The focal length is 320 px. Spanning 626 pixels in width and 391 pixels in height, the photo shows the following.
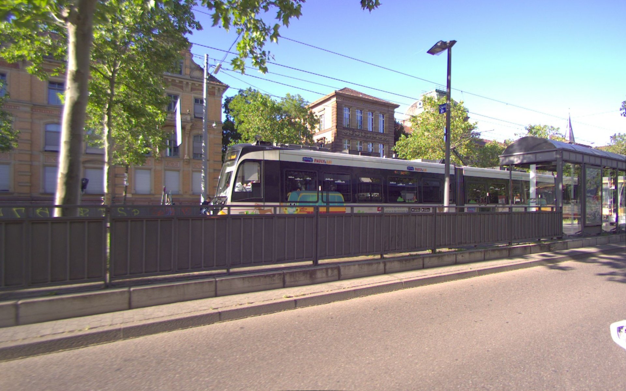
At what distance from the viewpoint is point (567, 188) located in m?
9.85

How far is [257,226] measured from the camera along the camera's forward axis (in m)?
4.73

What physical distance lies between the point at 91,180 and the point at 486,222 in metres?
37.4

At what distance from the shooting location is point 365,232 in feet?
19.0

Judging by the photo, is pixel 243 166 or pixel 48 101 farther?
pixel 48 101

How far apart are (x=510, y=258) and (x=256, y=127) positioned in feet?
73.7

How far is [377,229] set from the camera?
5.89 m

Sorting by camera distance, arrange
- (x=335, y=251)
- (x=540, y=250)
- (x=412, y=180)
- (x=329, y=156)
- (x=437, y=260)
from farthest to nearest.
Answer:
(x=412, y=180), (x=329, y=156), (x=540, y=250), (x=437, y=260), (x=335, y=251)

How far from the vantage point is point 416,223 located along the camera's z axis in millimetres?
6441

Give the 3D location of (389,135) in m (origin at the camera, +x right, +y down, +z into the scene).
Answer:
(11.65, -9.38, 50.30)

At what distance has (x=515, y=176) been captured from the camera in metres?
20.8

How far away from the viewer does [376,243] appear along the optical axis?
5.92 m

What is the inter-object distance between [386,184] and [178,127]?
2335cm

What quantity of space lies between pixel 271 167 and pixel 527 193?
8728mm

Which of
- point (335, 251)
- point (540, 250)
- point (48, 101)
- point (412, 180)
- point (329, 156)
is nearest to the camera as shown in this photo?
point (335, 251)

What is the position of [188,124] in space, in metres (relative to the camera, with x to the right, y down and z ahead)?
(-13.70, -7.54, 34.58)

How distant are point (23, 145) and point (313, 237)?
123 feet

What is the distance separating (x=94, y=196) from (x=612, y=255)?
128 ft

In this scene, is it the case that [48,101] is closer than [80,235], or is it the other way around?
[80,235]

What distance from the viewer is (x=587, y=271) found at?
6701 mm

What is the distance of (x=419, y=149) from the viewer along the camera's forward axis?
4090 cm

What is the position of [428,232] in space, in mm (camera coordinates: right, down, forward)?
(2331, 692, 6624)

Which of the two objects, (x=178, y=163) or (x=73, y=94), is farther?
(x=178, y=163)
